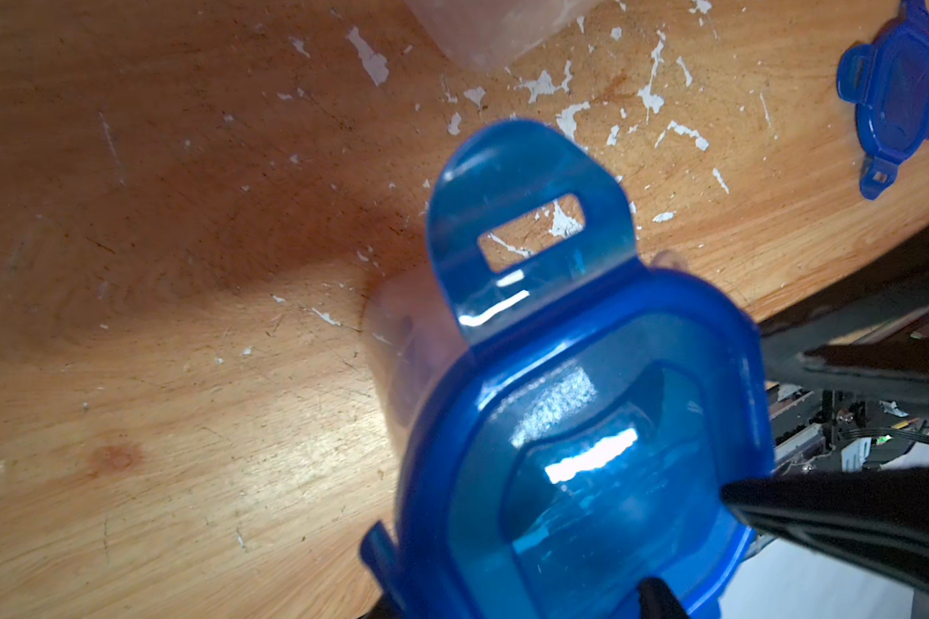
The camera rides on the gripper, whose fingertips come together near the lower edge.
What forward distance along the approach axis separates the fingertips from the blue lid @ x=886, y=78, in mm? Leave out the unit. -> 288
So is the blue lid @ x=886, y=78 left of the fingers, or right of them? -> right
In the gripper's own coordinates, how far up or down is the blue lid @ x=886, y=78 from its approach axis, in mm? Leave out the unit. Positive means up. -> 105
